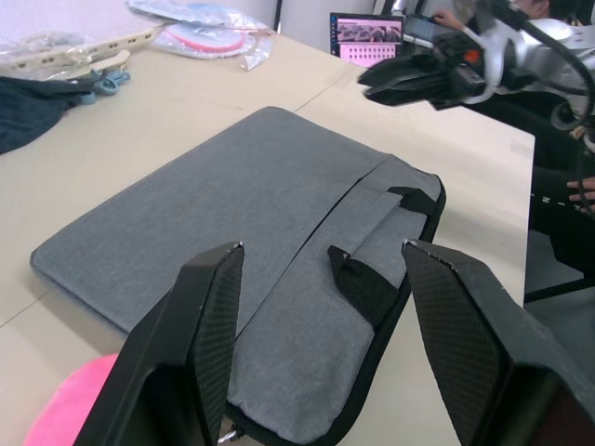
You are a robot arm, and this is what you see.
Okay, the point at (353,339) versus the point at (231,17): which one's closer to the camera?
the point at (353,339)

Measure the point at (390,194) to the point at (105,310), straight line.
~31.5 centimetres

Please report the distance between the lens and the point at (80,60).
~55.2 centimetres

